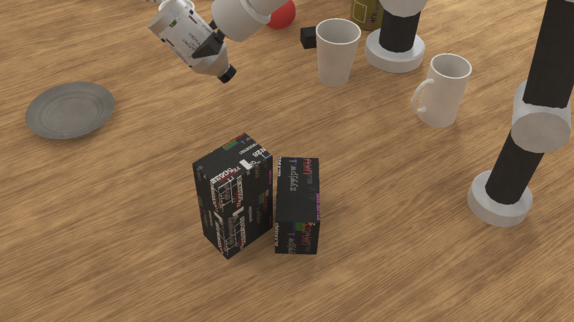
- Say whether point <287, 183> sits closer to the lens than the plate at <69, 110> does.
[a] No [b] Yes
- b
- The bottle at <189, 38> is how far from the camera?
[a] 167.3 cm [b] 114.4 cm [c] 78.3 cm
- c
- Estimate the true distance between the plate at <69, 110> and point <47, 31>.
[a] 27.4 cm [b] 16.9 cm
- a
